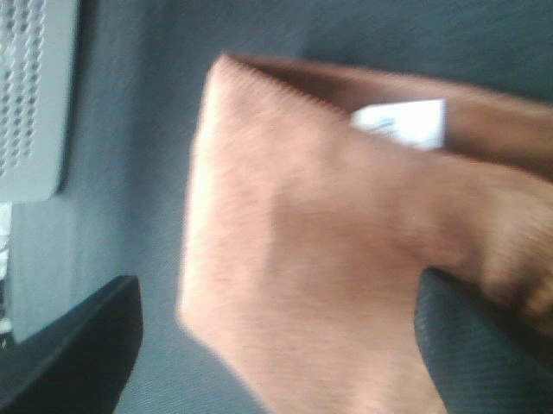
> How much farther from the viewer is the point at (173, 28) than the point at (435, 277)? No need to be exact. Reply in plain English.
Approximately 144 millimetres.
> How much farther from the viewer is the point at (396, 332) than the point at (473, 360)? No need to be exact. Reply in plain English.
Approximately 36 millimetres.
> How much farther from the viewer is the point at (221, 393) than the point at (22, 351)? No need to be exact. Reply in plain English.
Approximately 157 millimetres.
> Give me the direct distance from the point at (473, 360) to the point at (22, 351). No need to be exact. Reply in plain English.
Close to 89 millimetres.
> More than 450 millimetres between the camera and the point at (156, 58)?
No.
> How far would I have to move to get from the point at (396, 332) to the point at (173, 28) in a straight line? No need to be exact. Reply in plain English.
approx 210 millimetres
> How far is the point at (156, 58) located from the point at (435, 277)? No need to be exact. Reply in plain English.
My estimate is 221 millimetres.
